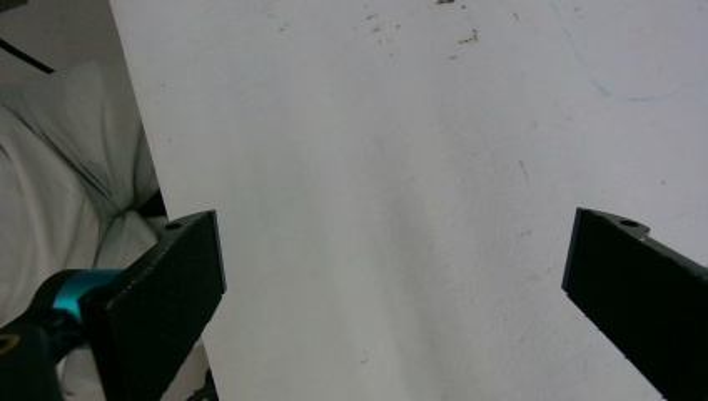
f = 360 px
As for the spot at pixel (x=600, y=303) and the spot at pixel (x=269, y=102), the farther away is the spot at pixel (x=269, y=102).
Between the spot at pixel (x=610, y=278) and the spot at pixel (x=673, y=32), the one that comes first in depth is the spot at pixel (x=610, y=278).
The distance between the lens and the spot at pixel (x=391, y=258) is 23.7 centimeters.
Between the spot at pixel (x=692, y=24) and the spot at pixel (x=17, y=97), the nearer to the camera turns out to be the spot at pixel (x=692, y=24).
